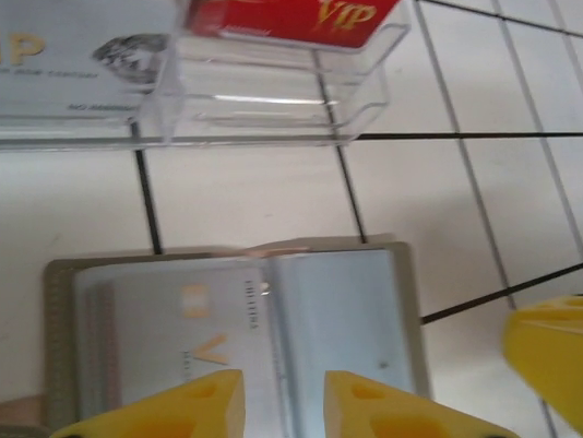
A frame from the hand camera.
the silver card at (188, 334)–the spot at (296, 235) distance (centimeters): 6.8
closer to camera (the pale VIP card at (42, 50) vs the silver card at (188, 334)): pale VIP card
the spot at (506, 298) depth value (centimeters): 25.5
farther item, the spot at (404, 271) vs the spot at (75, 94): spot at (404, 271)
